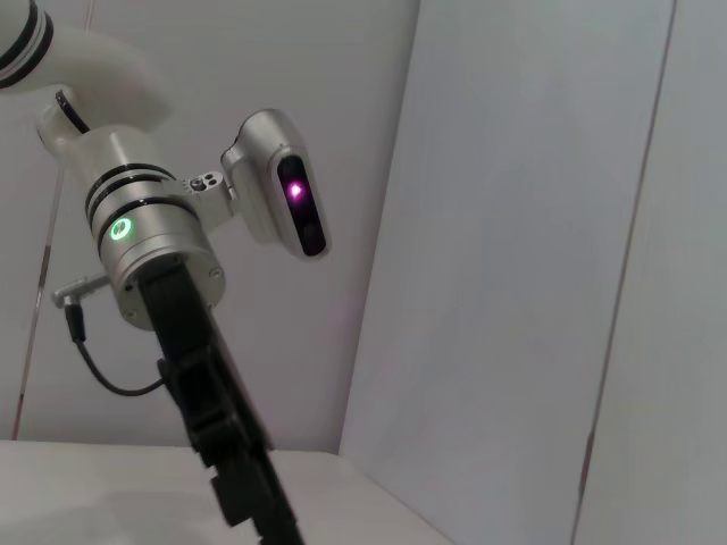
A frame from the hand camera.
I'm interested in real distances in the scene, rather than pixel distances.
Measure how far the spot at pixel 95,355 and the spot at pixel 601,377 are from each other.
Estimated: 50.7 cm.
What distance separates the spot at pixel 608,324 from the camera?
52.8 cm, roughly.
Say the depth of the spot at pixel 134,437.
That's 76.3 cm.
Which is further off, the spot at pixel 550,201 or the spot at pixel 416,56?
That would be the spot at pixel 416,56.
